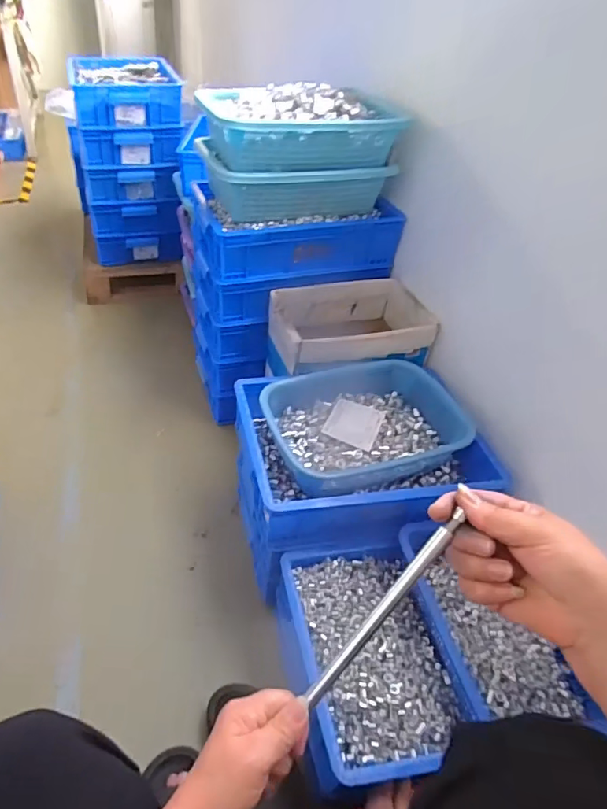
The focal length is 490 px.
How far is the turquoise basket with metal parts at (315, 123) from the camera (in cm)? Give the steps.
Opposite edges: (208, 132), (410, 121)
True size ≈ 41.1 cm
Size in the image = √((410 - 208)² + (132 - 121)²) = 202 px
Distance from the camera = focal length × true size / size in the image = 490 × 41.1 / 202 = 99.7 cm
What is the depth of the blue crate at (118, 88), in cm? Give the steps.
Opposite edges: (69, 86), (183, 87)
True size ≈ 34.2 cm
Size in the image = √((183 - 69)² + (87 - 86)²) = 114 px
Distance from the camera = focal length × true size / size in the image = 490 × 34.2 / 114 = 147.0 cm
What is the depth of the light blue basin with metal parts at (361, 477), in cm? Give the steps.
Opposite edges: (275, 446), (462, 407)
True size ≈ 34.9 cm
Size in the image = √((462 - 275)² + (446 - 407)²) = 191 px
Distance from the camera = focal length × true size / size in the image = 490 × 34.9 / 191 = 89.5 cm
